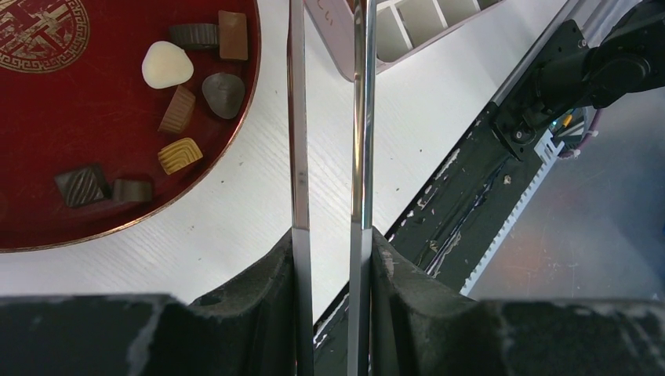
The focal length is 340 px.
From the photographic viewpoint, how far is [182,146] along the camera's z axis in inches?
9.49

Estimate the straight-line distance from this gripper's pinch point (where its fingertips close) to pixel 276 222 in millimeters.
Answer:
160

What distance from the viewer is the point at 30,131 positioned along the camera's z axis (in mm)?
227

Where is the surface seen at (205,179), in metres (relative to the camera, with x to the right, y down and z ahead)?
(-0.108, -0.008, 0.275)

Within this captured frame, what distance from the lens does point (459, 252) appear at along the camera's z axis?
38.4 centimetres

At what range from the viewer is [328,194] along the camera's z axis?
32.0cm

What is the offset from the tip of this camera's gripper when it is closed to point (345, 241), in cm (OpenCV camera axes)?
(0.9, 3.2, 18.0)

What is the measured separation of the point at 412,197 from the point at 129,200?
256 millimetres

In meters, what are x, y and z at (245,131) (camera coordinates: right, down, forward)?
(-0.078, -0.049, 0.286)

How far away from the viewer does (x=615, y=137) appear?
497 mm

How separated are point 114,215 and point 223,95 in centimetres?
11.8

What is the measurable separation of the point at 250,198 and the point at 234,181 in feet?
0.066

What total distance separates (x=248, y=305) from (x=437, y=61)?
361mm

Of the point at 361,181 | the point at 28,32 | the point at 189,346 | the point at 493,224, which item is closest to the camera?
the point at 189,346

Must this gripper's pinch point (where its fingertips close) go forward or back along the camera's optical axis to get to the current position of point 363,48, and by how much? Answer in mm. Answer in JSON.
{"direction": "back", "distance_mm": 45}

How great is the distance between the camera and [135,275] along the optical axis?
0.258 m

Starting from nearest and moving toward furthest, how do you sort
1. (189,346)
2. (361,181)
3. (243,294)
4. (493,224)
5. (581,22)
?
(189,346), (243,294), (361,181), (493,224), (581,22)

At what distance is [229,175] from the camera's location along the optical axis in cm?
28.2

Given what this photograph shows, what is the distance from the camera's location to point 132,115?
0.817 ft

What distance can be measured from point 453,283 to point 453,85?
22.1cm

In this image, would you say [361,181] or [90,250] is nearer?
[361,181]

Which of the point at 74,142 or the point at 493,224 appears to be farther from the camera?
the point at 493,224

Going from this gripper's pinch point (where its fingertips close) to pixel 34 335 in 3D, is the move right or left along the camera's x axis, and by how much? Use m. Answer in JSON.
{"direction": "left", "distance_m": 0.027}

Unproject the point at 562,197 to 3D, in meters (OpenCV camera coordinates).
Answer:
(0.303, 0.012, 0.454)

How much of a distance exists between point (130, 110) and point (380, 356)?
0.254 meters

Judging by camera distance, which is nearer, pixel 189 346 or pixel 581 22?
pixel 189 346

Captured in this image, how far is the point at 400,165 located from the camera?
350 millimetres
